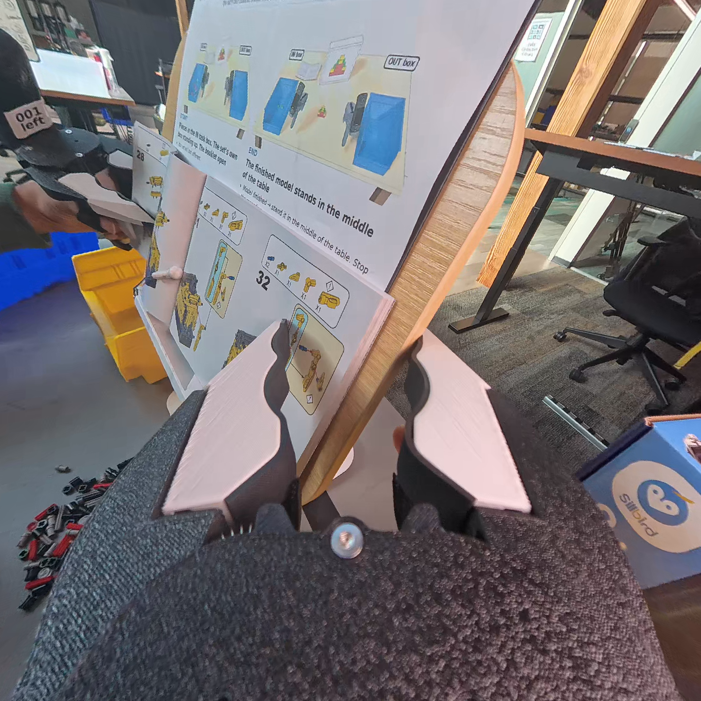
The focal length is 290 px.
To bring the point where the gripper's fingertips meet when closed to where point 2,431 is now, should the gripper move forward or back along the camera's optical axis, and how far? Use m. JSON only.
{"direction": "forward", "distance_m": 0.178}

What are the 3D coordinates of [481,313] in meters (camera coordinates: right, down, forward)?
(0.850, -0.240, 1.904)

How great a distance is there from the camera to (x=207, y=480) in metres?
0.065

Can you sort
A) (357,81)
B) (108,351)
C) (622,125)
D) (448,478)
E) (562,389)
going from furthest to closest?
(622,125) > (562,389) > (108,351) > (357,81) > (448,478)

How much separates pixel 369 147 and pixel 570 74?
4394 mm

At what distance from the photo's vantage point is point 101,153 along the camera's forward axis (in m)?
0.317

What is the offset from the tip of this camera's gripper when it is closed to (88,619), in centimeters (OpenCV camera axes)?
(-4.0, 5.6, -10.7)

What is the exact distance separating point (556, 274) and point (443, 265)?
3447 mm

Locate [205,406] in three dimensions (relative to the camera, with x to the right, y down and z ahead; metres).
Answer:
(-0.042, 0.016, 0.085)

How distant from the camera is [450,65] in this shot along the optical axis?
3.88 inches

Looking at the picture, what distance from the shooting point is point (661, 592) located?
0.160 meters

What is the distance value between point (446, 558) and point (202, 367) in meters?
0.205

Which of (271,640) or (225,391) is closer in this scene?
(271,640)

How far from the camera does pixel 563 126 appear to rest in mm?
1718

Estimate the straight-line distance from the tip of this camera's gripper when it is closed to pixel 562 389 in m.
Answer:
1.841

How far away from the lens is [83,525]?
0.273 m

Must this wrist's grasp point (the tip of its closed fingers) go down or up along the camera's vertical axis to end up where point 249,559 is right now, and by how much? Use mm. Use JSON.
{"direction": "down", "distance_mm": 49}

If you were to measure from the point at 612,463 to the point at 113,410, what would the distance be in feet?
1.640

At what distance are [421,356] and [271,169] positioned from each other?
140 mm

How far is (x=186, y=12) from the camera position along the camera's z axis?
3.466 m

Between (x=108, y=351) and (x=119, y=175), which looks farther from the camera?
(x=108, y=351)

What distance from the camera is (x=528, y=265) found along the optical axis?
115.29 inches

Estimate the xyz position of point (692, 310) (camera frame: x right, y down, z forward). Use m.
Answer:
(1.600, -0.187, 1.375)

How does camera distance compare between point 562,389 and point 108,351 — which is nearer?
point 108,351

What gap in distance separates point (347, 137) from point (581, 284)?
11.268ft

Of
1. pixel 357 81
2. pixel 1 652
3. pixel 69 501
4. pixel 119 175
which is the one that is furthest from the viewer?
pixel 119 175

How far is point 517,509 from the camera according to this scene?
6.0 cm
